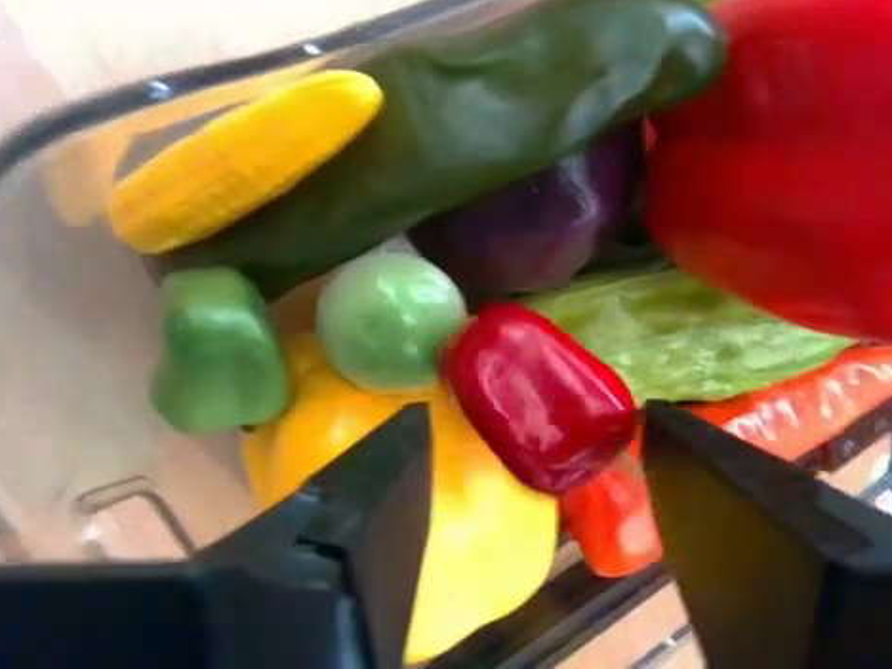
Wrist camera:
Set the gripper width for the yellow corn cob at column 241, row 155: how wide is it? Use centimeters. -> 1.7 centimeters
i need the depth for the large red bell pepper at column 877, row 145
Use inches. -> 4.0 inches
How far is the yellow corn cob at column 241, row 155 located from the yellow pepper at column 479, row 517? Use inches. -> 3.5 inches
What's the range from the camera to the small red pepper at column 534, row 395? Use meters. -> 0.113 meters
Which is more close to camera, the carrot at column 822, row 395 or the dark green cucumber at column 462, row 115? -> the dark green cucumber
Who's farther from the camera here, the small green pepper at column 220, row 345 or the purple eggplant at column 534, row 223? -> the purple eggplant
